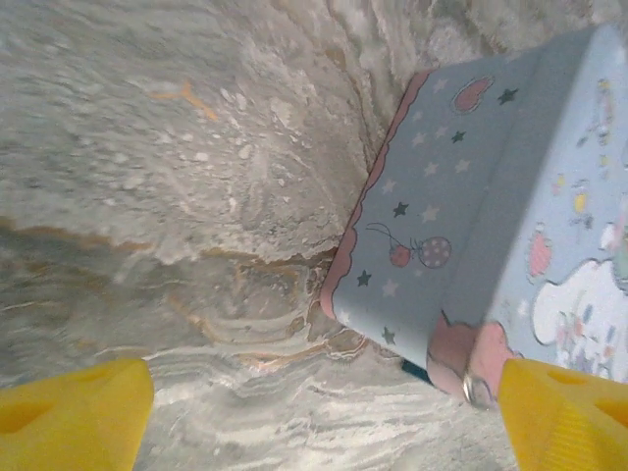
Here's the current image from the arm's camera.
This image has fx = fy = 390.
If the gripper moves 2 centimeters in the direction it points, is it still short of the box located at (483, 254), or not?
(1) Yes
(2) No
1

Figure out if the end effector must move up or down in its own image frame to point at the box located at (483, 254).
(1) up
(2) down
1

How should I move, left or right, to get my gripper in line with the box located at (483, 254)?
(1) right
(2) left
1

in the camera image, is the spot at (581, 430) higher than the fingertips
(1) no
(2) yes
1

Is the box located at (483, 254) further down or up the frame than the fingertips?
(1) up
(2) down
1

